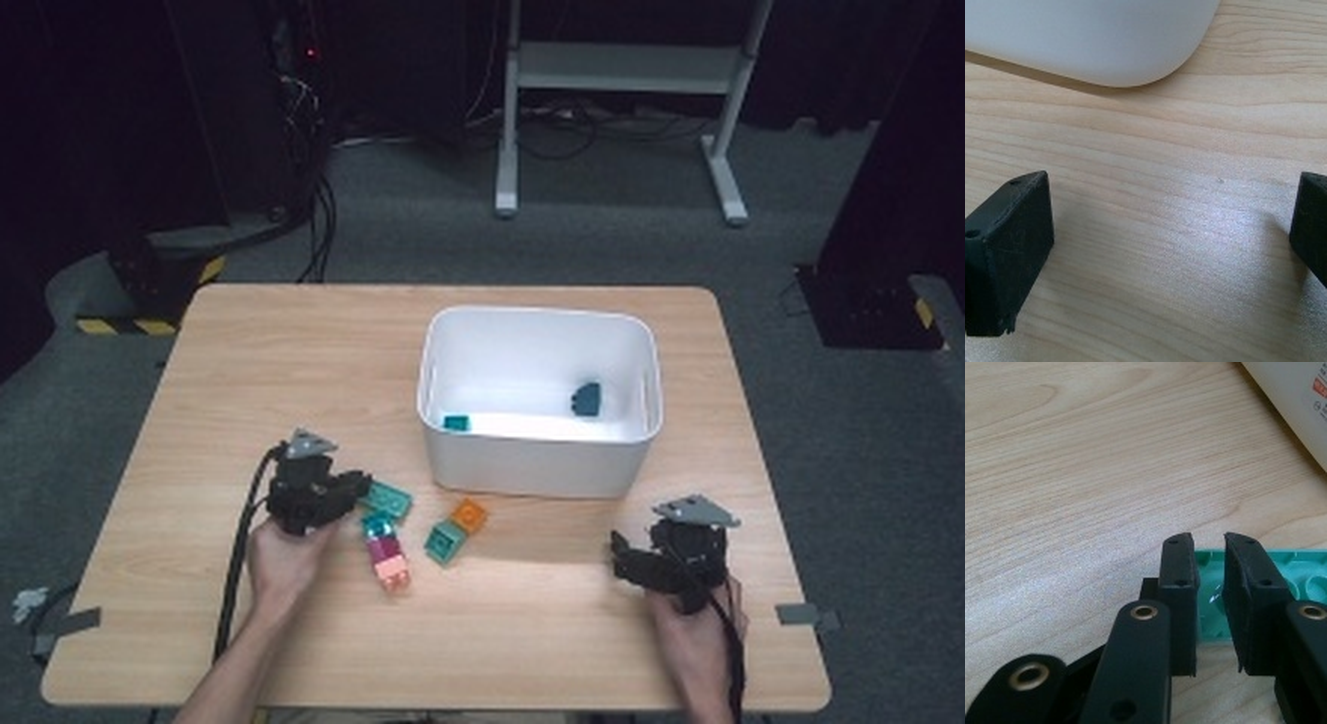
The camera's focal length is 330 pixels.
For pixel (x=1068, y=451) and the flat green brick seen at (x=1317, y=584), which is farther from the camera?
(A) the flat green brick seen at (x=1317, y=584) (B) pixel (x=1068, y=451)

(B)

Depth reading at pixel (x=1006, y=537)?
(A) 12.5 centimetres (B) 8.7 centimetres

(A)

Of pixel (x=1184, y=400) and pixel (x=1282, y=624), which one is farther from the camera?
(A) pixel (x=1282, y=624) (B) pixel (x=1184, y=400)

(B)

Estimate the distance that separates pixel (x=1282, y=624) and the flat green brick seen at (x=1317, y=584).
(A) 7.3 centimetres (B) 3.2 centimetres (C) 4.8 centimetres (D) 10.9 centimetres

(C)

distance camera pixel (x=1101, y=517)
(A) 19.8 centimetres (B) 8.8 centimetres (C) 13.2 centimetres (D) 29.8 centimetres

(C)

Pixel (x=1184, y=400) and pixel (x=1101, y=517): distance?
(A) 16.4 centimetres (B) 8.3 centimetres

(B)

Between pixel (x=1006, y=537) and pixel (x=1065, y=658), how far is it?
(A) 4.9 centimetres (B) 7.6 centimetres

(A)

